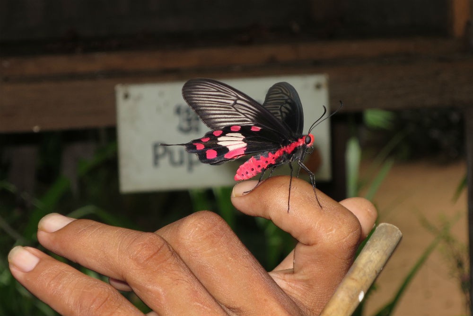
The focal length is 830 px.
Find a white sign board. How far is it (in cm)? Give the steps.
Location: (185, 126)
Edges: (119, 147), (327, 107)
Size in the image = √((327 − 119)² + (147 − 107)²) = 212 px
Real size ≈ 14.8 cm
Distance from the camera = focal length × real size ÷ size in the image = 830 × 14.8 ÷ 212 = 57.9 cm
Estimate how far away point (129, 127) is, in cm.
57.6
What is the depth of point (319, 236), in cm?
32.8
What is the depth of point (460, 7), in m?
0.611
